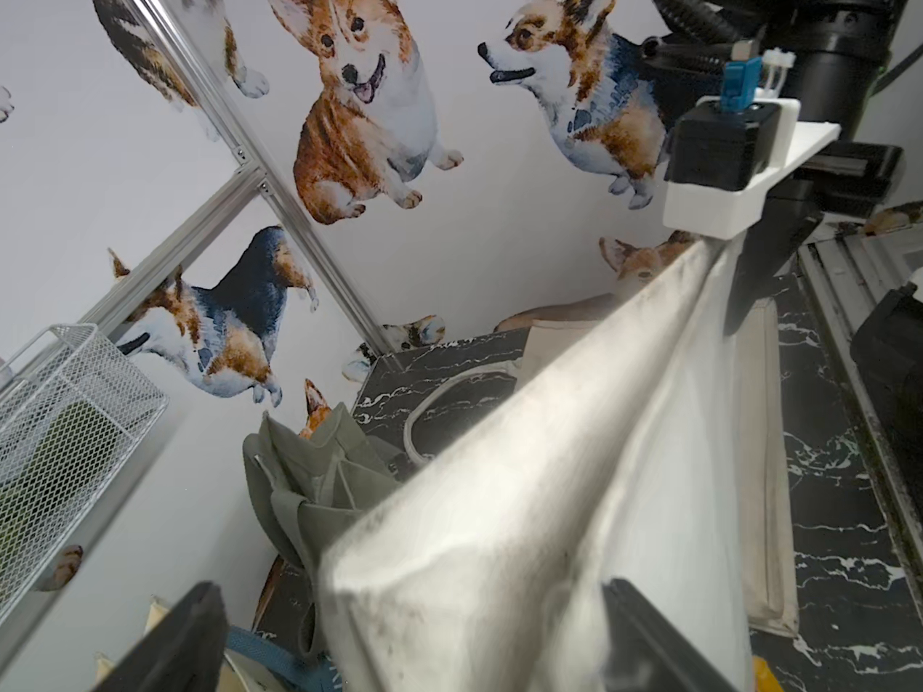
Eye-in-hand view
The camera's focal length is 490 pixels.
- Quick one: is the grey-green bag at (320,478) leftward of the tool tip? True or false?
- true
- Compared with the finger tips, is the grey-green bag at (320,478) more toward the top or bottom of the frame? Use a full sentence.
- The grey-green bag at (320,478) is nearer the top of the frame than the finger tips.
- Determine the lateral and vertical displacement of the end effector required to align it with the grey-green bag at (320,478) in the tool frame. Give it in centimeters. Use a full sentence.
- Aligning the claw with the grey-green bag at (320,478) in the gripper frame takes 9.3 centimeters to the left and 25.1 centimeters down.
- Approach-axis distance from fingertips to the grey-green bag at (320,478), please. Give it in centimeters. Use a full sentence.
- In the gripper's forward direction, the gap from the tips to the grey-green bag at (320,478) measures 30.6 centimeters.
